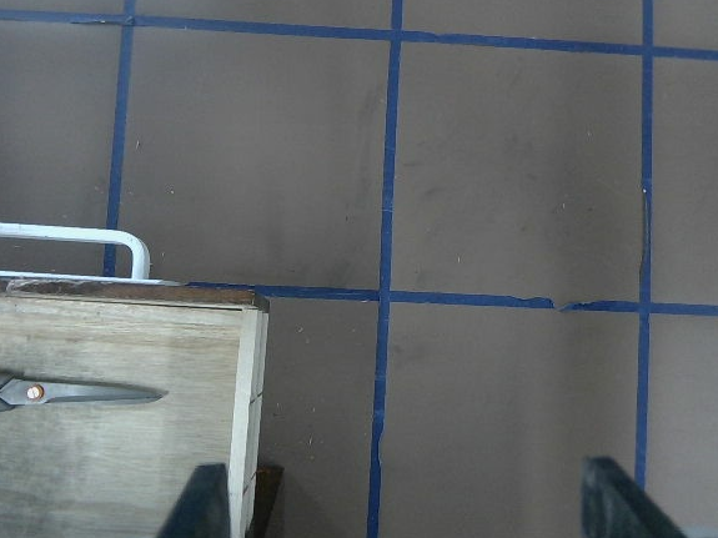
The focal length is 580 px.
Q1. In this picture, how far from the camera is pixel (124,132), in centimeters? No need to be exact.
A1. 51 centimeters

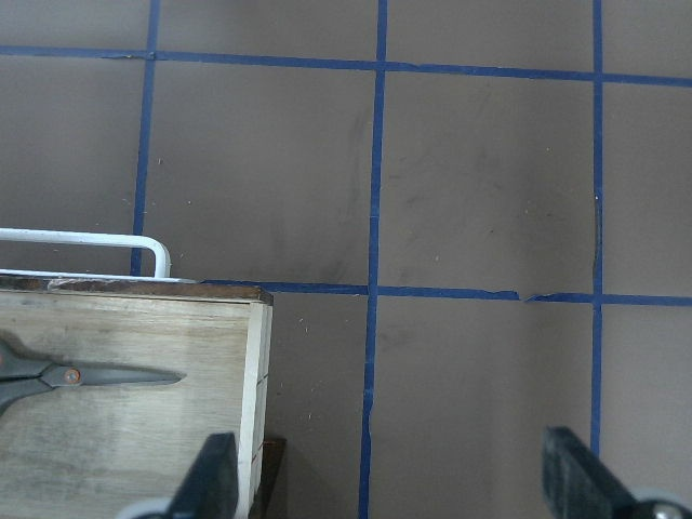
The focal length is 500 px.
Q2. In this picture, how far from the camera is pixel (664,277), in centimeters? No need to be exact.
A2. 53 centimeters

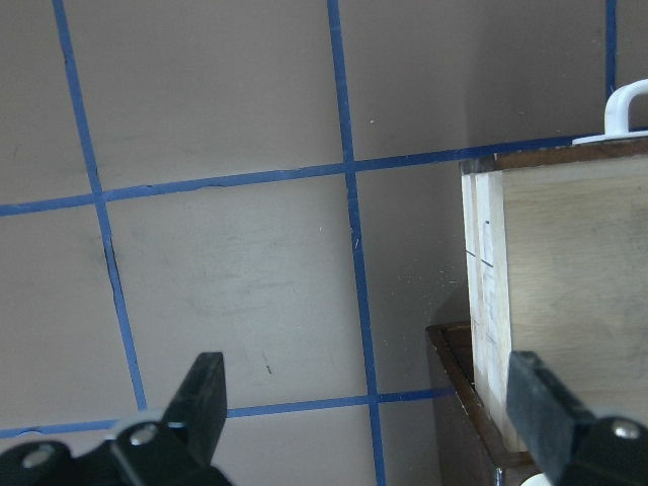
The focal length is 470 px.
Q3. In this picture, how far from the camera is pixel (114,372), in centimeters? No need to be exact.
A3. 48 centimeters

